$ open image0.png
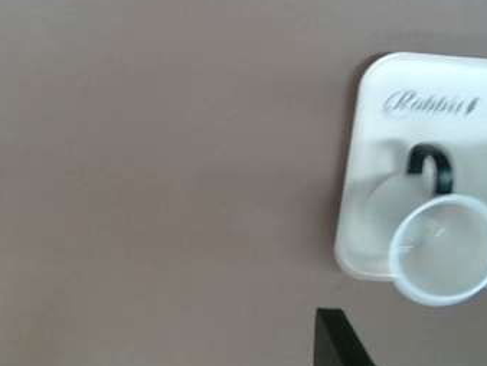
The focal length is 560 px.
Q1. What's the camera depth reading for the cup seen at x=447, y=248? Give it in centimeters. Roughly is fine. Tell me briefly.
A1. About 56 cm from the camera.

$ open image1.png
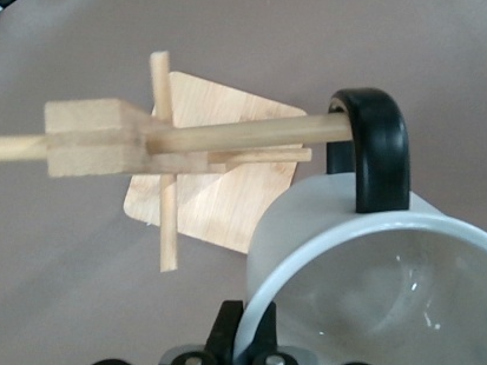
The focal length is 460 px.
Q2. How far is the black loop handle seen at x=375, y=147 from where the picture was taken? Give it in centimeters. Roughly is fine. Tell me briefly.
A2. Depth: 13 cm.

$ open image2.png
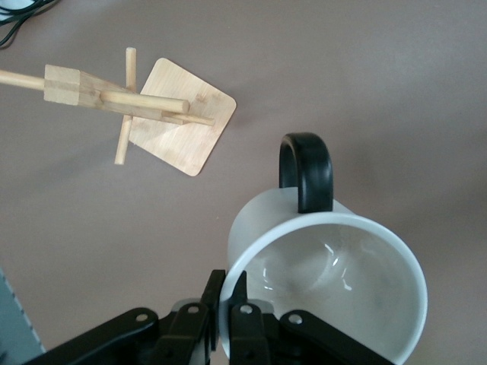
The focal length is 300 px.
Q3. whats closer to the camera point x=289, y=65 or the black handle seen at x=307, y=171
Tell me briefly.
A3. The black handle seen at x=307, y=171 sits closer.

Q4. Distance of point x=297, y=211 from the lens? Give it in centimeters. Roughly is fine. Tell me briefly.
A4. Point x=297, y=211 sits about 14 cm away.

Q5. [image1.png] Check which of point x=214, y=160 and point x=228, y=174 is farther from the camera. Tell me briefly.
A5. It would be point x=228, y=174.

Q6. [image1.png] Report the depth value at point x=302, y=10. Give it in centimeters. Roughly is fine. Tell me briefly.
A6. Estimated at 49 cm.

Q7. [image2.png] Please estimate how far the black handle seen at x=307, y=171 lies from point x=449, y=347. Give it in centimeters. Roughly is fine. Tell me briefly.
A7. Straight line: 70 cm.

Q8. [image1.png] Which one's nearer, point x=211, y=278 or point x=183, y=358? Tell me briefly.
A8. Closer: point x=183, y=358

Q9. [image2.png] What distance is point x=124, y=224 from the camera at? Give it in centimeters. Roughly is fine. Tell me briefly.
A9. 58 cm, roughly.

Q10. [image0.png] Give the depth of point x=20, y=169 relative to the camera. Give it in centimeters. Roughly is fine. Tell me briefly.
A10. Roughly 51 cm.

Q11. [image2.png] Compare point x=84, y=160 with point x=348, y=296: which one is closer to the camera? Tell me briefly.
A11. Point x=348, y=296 is closer to the camera.

